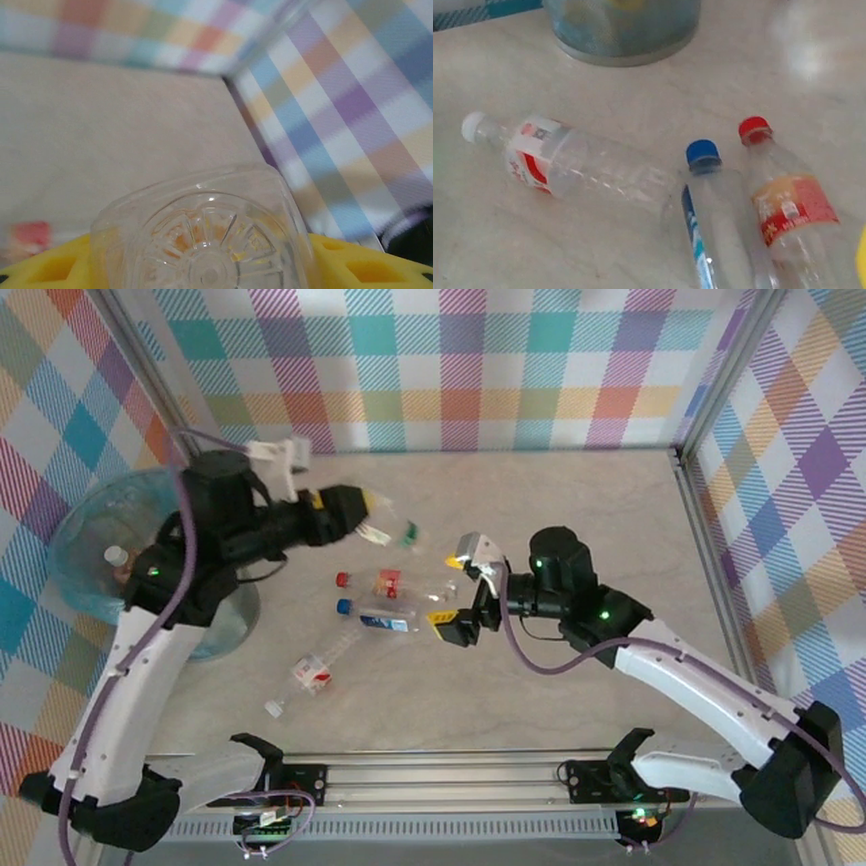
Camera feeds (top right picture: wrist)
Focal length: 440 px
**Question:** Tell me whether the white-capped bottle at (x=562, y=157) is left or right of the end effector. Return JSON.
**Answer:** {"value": "left"}

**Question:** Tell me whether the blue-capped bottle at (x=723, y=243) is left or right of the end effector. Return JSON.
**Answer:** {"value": "right"}

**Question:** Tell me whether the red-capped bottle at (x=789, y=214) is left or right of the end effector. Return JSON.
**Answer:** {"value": "right"}

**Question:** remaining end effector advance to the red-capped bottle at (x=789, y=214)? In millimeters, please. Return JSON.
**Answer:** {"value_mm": 188}

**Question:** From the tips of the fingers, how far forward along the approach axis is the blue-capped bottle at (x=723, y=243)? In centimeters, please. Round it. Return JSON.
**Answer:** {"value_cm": 17}

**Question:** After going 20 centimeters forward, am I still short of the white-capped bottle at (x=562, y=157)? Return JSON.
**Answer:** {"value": true}

